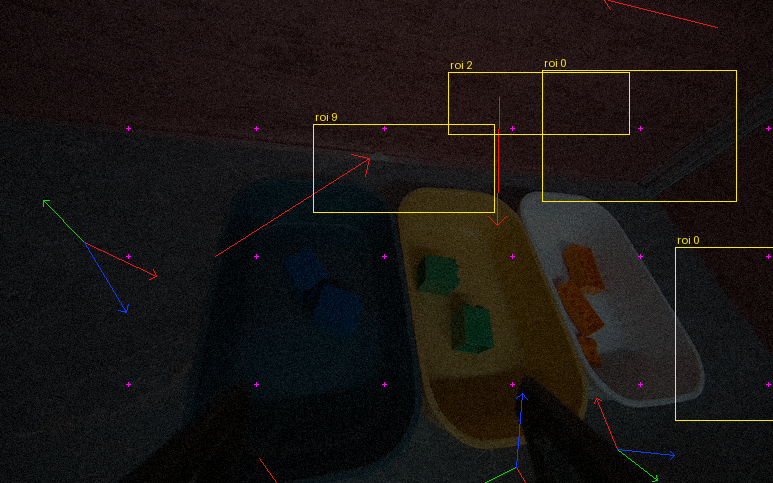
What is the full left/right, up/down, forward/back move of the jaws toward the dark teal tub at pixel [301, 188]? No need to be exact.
Left by 9 centimetres, up by 0 centimetres, forward by 23 centimetres.

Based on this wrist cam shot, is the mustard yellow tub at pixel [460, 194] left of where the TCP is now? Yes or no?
No.

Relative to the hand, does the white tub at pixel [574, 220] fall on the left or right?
Right.

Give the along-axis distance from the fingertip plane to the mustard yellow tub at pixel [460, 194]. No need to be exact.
27 centimetres.

